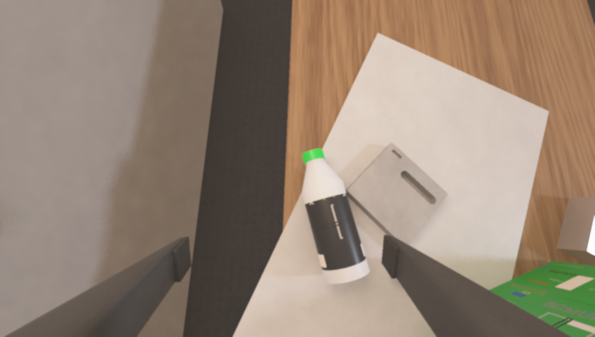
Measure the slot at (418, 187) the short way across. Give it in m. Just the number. 0.013
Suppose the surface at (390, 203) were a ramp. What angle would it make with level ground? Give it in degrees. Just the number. 0
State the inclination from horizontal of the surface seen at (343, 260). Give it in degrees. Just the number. 10
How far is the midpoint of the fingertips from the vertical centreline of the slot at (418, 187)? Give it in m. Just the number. 0.204
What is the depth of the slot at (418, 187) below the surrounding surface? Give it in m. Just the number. 0.015
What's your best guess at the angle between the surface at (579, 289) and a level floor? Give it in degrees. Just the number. 90
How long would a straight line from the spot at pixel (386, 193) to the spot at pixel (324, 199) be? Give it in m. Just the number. 0.103
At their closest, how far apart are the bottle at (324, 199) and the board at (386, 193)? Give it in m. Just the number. 0.008
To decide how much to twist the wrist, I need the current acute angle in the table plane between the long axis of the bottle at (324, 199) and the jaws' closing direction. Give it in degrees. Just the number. 76
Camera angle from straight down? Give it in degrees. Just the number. 14
